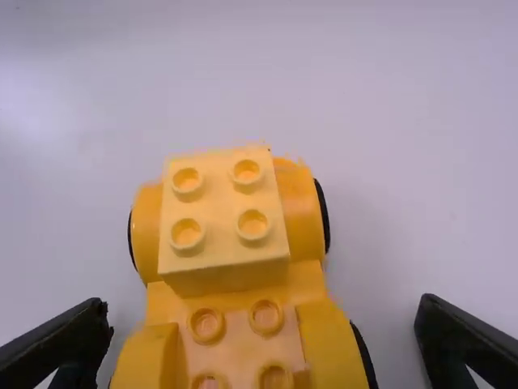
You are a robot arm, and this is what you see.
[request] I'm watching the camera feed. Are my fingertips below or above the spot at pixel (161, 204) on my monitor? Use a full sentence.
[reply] The fingertips appear below the spot at pixel (161, 204) in the photo.
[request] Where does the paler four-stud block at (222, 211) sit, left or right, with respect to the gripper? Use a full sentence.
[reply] The side of the gripper that the paler four-stud block at (222, 211) is on is the left.
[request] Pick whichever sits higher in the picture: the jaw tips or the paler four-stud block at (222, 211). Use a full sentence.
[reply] In the picture, the paler four-stud block at (222, 211) appears higher than the jaw tips.
